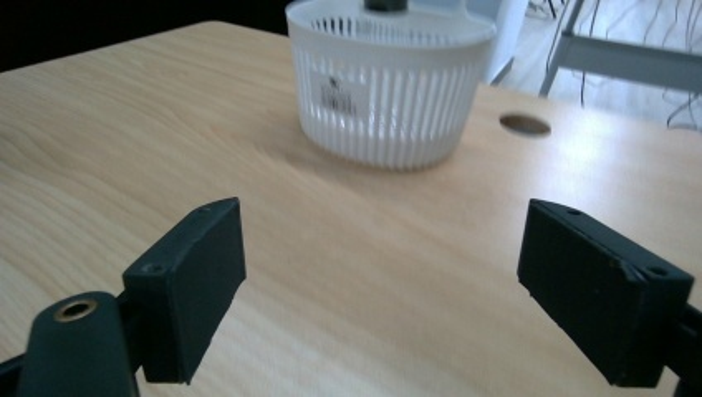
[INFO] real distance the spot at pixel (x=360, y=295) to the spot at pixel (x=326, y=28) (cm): 25.5
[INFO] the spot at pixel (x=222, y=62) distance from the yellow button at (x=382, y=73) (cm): not visible
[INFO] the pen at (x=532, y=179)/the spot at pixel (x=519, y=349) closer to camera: can't see any pen
